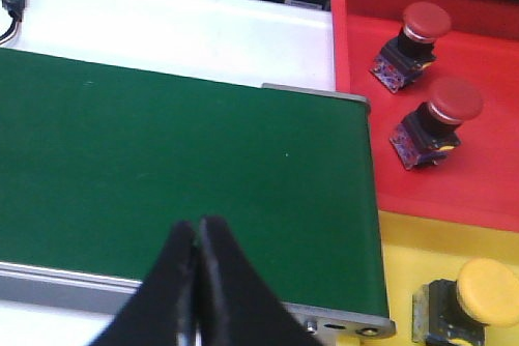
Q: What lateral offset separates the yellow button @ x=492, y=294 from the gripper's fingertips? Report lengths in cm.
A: Right by 15.8 centimeters.
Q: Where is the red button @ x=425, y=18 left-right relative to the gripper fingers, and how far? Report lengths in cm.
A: Right by 17.7 centimeters.
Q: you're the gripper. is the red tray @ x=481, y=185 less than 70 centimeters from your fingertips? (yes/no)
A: Yes.
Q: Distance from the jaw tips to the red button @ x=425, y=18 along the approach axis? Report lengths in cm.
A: 31.5 centimeters.
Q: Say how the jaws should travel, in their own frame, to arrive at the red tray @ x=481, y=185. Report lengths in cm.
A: Right by 22.3 centimeters, down by 12.2 centimeters, forward by 27.0 centimeters.
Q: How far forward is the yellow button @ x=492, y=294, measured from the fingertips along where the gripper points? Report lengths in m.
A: 0.133 meters.
